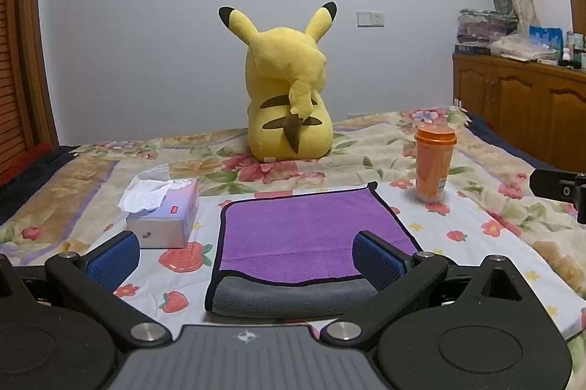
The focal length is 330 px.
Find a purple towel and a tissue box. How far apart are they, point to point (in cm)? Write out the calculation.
Purple towel: pixel (293, 239), depth ~ 49.8 cm
Tissue box: pixel (164, 227), depth ~ 49.1 cm
Difference in the image plane ~ 19.9 cm
Depth difference = 49.8 - 49.1 = 0.7 cm
Distance = sqrt(difference in the image plane**2 + depth difference**2) = sqrt(19.9**2 + 0.7**2) = 19.9 cm
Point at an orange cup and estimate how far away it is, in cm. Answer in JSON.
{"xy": [436, 141], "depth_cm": 52.1}
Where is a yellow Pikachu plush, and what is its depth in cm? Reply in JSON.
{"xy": [288, 117], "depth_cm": 83.0}
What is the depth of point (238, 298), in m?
0.344
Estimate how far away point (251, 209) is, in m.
0.601
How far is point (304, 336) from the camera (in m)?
0.059
